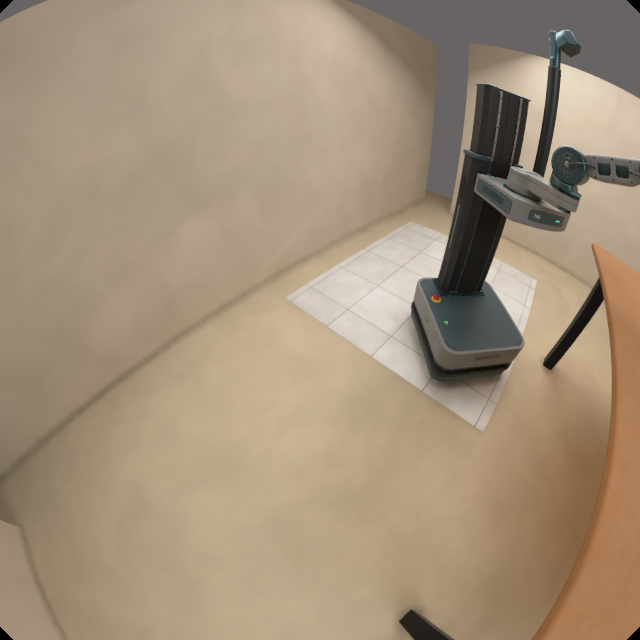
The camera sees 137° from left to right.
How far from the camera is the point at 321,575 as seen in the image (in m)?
0.613

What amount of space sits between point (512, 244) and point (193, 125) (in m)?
2.769

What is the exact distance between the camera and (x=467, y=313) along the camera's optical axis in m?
1.109

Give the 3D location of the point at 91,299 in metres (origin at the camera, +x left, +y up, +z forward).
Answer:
(1.053, 0.094, 0.912)

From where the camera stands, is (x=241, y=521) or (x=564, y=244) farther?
(x=564, y=244)

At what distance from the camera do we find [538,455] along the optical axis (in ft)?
2.660

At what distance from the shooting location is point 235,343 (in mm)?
1370

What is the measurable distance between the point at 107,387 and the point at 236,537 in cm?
108.3

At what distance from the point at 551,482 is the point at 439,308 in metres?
1.007

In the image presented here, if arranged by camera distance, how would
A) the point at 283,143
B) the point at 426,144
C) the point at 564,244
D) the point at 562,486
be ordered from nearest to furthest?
the point at 562,486 < the point at 283,143 < the point at 564,244 < the point at 426,144

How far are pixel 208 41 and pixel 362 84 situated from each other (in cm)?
113.2

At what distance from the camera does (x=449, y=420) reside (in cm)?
100.9

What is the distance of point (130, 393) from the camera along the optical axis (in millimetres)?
1138

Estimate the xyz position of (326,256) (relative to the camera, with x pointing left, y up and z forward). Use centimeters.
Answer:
(-4.8, 46.7, 192.6)

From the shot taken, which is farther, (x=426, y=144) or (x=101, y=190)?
(x=426, y=144)

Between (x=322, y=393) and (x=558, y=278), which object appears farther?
(x=558, y=278)

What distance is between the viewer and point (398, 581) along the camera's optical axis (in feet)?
1.876

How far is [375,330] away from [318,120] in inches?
51.44

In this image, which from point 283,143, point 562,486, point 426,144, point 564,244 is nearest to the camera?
point 562,486

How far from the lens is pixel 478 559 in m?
0.570

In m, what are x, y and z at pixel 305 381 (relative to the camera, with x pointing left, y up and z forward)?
(0.066, -0.281, 1.196)

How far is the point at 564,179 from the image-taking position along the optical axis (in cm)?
43.2

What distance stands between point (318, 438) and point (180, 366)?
0.811m
